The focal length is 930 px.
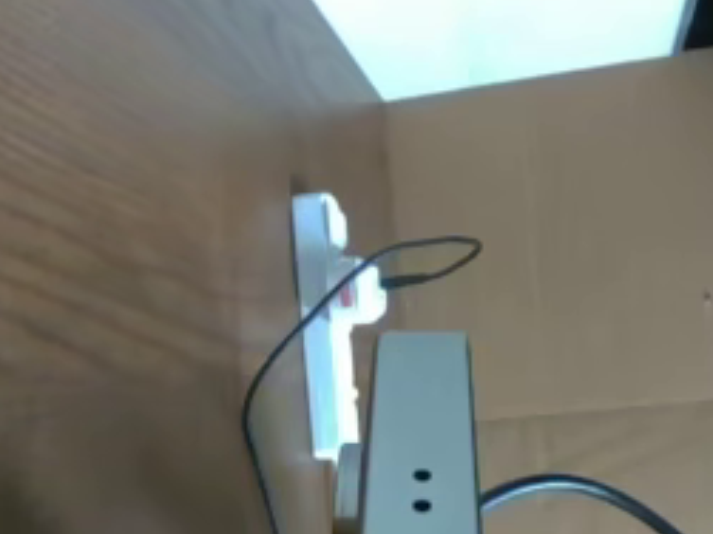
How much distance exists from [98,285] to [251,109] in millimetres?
274

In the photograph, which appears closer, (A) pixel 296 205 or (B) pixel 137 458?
(B) pixel 137 458

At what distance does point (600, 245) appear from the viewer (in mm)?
1085

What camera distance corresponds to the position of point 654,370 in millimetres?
1051

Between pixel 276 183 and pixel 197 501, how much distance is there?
281mm

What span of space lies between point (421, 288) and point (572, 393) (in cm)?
22.3

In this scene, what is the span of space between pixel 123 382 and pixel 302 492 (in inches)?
10.81

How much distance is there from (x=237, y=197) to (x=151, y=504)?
0.234m

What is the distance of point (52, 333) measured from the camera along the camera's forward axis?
0.382 m

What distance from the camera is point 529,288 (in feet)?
3.620

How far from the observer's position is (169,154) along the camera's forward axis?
51.5cm

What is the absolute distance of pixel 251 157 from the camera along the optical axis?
2.137ft

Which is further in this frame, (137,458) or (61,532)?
(137,458)

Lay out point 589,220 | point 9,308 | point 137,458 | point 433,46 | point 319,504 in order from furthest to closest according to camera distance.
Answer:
point 589,220 > point 433,46 > point 319,504 > point 137,458 > point 9,308

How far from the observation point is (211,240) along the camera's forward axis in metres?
0.561

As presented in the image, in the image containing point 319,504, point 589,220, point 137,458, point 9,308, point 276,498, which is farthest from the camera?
point 589,220

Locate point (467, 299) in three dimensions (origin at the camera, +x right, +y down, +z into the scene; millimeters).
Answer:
(137, 41, 1122)

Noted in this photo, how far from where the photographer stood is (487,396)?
1.101 metres

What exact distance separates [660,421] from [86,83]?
32.04 inches

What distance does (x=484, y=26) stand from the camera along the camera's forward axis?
970 millimetres

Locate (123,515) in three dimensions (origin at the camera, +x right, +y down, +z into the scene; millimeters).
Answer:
(-103, 112, 417)

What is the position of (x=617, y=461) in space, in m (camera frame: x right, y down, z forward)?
(0.306, 0.228, 1.049)

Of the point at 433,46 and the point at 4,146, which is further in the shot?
the point at 433,46
